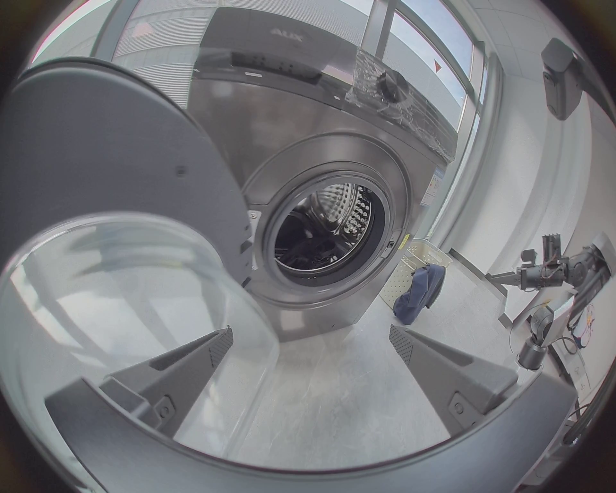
Point <298, 190> nearer to the lens than point <359, 272>? Write 1 for yes and 0 for no.
1

Give me the depth of point <289, 108>. Tell me briefly.
Measured from the camera, point <289, 108> is 7.4 inches away.

Say which is more distant from the camera: point <356, 370> or point <348, 137>. Use a full sentence.
As for point <356, 370> and point <348, 137>, the farther away is point <356, 370>.

What's the depth of point <383, 325> in this frame? Tell me briefly.
Measured from the camera, point <383, 325> is 30.1 inches away.

What's the depth of point <228, 105> in this frame? Use a full sentence.
Relative to the camera, point <228, 105> sits at a depth of 6.3 inches.

